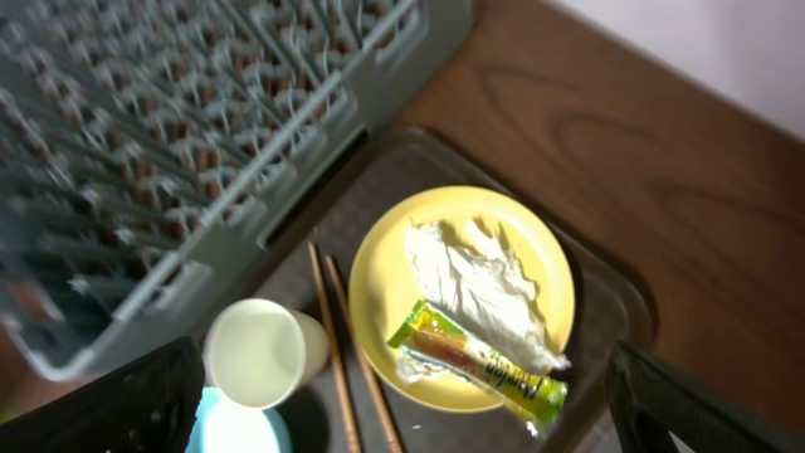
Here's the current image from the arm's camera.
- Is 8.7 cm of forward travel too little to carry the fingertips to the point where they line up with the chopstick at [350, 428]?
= yes
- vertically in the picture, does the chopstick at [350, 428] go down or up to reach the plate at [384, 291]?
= up
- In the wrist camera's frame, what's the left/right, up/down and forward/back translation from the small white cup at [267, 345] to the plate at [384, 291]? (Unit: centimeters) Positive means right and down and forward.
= [10.1, -4.5, 1.4]
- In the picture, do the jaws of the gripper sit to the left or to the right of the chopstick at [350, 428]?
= right
